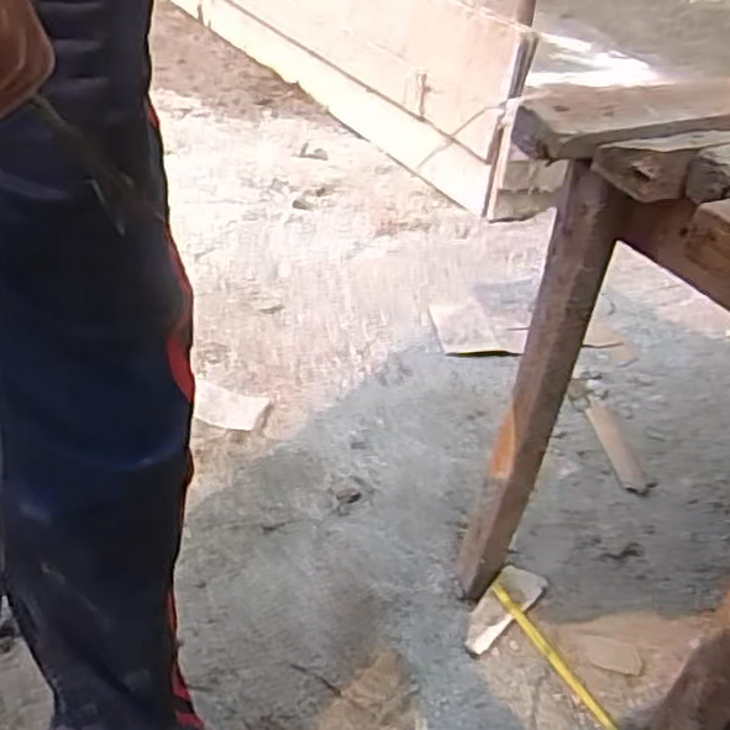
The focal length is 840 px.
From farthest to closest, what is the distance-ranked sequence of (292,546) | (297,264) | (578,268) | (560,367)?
(297,264), (292,546), (560,367), (578,268)

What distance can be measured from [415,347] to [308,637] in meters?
0.440

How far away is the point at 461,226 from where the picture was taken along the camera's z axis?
1.466 meters

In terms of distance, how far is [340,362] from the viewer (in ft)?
3.493

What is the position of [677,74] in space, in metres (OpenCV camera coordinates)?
(0.987, -0.917, 2.608)

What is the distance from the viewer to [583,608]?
0.786 m

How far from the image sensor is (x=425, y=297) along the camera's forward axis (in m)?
1.186

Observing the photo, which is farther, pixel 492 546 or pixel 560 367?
pixel 492 546

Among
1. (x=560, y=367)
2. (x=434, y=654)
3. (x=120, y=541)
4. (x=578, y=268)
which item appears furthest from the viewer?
(x=434, y=654)

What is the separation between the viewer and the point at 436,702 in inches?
27.80

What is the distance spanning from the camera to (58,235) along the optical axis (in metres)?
0.403

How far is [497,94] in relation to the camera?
1.418 m

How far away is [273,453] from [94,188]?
594 millimetres

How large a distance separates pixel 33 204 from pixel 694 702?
1.784 feet

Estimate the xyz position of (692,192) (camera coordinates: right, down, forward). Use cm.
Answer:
(21.8, -11.5, 54.7)

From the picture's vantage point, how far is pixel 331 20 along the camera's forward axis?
1789mm

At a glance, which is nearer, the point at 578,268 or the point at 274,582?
the point at 578,268

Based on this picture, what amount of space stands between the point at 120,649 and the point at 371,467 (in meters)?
0.431

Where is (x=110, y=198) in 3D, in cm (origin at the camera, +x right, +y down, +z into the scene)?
(-11.1, -7.4, 38.6)

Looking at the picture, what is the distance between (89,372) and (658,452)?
2.360 ft

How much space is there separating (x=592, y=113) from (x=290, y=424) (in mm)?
525

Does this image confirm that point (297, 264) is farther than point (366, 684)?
Yes

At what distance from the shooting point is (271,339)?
1100mm
